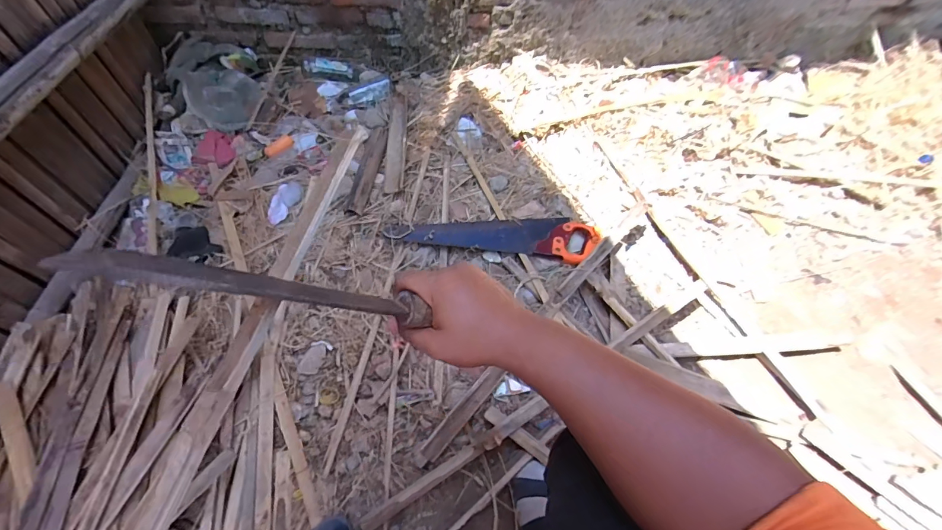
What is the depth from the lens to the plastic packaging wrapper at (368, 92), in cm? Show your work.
Edges: (345, 100), (392, 86)
Physical size across the line of sight ≈ 15.2 cm
Apparent size = √((392 − 345)² + (100 − 86)²) = 49 px
Focal length ≈ 410 px
Depth = focal length × physical size / apparent size = 410 × 15.2 / 49 = 127.2 cm
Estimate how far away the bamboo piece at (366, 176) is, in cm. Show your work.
Edges: (381, 127), (353, 214)
Physical size across the line of sight ≈ 24.1 cm
Apparent size = √((381 − 353)² + (214 − 127)²) = 91 px
Depth = focal length × physical size / apparent size = 410 × 24.1 / 91 = 108.6 cm
